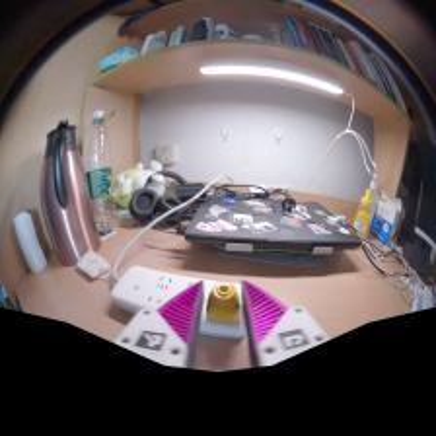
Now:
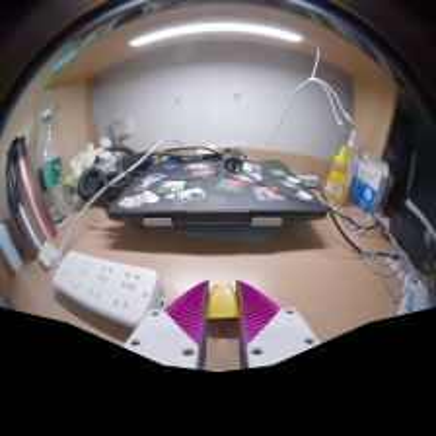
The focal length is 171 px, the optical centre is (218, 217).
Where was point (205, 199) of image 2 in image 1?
[277, 231]
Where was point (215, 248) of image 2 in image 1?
[281, 272]
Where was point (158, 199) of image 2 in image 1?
[236, 228]
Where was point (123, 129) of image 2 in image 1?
[169, 156]
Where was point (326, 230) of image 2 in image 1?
[357, 259]
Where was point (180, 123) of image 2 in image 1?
[225, 160]
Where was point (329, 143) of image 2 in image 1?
[353, 184]
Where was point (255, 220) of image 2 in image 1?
[315, 250]
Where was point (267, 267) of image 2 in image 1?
[322, 286]
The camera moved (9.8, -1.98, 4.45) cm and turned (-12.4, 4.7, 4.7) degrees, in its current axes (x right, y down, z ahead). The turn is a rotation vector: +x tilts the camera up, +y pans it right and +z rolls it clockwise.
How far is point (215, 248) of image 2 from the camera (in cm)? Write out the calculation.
In image 1: (281, 272)
Lens distortion: too large to triangulate
Depth by eye: about 25.4 cm
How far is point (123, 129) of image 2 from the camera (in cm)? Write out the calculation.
In image 1: (169, 156)
Lens distortion: too large to triangulate
Depth by eye: about 55.3 cm
